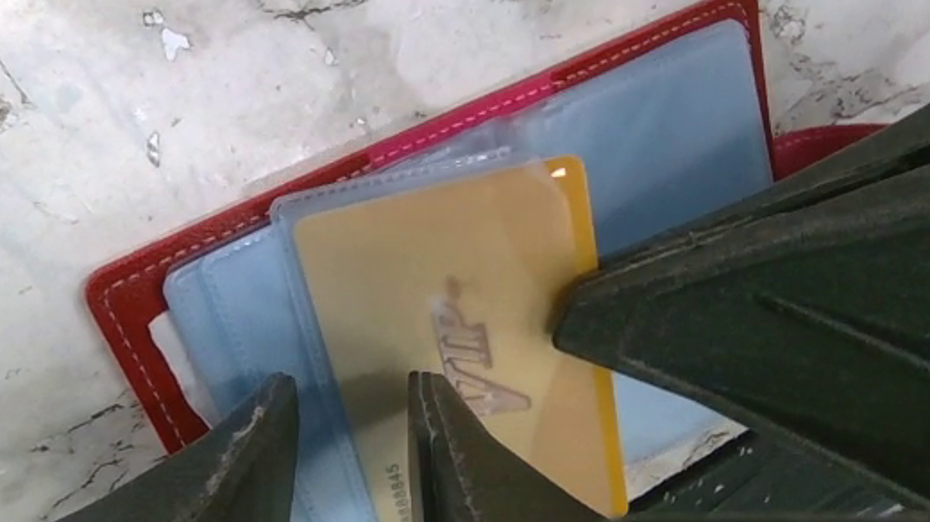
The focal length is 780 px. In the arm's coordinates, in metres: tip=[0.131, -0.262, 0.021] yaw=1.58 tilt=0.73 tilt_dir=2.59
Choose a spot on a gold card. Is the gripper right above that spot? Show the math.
Gold card: at (439, 265)
Spot straight below the gripper: (347, 383)
Offset right in the picture ≈ 0.017 m
Offset up in the picture ≈ 0.023 m
Picture right, in the arm's axes = (cos(yaw), sin(yaw)) = (cos(1.58), sin(1.58)) = (-0.009, 1.000)
Picture up, in the arm's axes = (-sin(yaw), cos(yaw)) = (-1.000, -0.009)
Move = offset right * picture right + offset up * picture up = 0.017 * (-0.009, 1.000) + 0.023 * (-1.000, -0.009) = (-0.023, 0.017) m
Target = tip + move = (0.131, -0.262) + (-0.023, 0.017) = (0.108, -0.245) m
Length of the move = sqrt((-0.023)^2 + 0.017^2) = 0.029 m
Lined up (within 0.02 m)? 0.029 >= 0.02, so no
